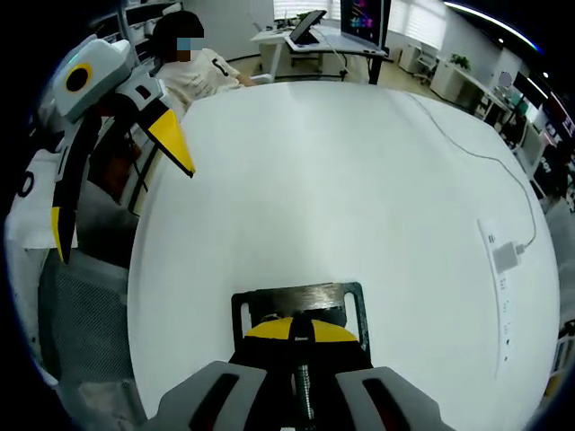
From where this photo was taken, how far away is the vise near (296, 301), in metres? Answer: about 0.148 metres
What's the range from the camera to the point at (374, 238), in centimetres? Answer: about 21.6 centimetres
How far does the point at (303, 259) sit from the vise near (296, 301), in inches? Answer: about 2.6 inches
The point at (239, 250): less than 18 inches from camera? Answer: yes
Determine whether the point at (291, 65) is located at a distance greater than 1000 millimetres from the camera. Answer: yes
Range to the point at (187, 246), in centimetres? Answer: about 21.8 centimetres
